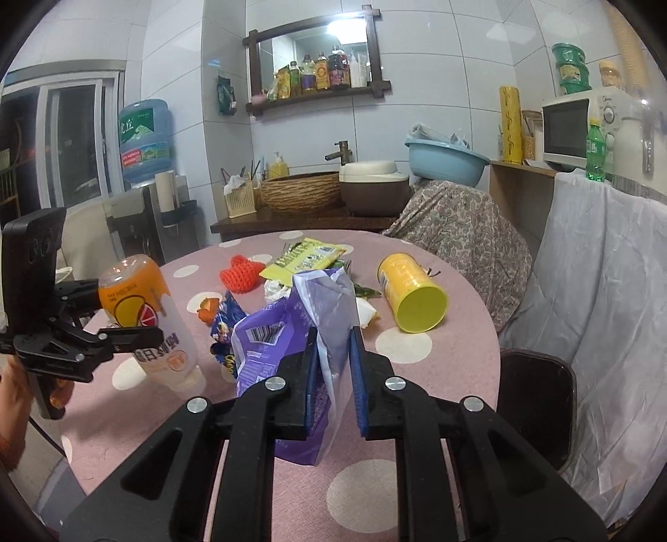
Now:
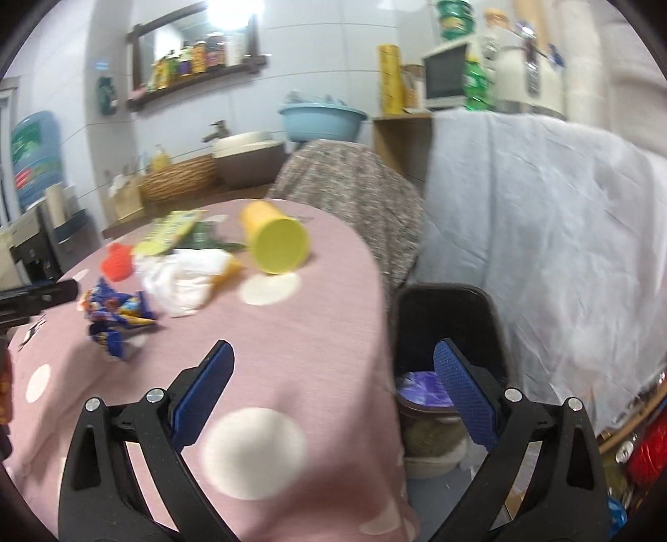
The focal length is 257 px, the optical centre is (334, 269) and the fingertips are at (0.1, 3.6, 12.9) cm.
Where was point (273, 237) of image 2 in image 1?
[418, 301]
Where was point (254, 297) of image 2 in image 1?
[391, 353]
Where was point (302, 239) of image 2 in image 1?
[443, 306]
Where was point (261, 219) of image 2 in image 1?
[409, 280]
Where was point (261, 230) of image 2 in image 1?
[408, 292]
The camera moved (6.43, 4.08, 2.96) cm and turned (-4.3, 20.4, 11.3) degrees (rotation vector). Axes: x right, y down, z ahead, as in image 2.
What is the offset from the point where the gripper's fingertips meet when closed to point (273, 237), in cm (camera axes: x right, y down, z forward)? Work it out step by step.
Match in image 1: (418, 301)
Lens distortion: too large to triangulate
Depth by eye ≈ 28.0 cm
Right of the camera ≈ -6.8 cm
Down from the camera ≈ -3.6 cm
From the fingertips = (right, down, depth) − fingertips = (-6.8, -3.6, 28.0) − (0.1, 3.6, 12.9) = (-6.9, -7.2, 15.1) cm
Would the fingertips close on that exact spot? no
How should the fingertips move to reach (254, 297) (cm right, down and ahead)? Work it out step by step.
Match in image 1: (391, 353)
Lens distortion: too large to triangulate
Depth by eye ≈ 26.8 cm
Right of the camera ≈ -8.6 cm
Down from the camera ≈ 3.0 cm
From the fingertips = (right, down, depth) − fingertips = (-8.6, 3.0, 26.8) − (0.1, 3.6, 12.9) = (-8.7, -0.6, 13.9) cm
Would the fingertips close on that exact spot? no
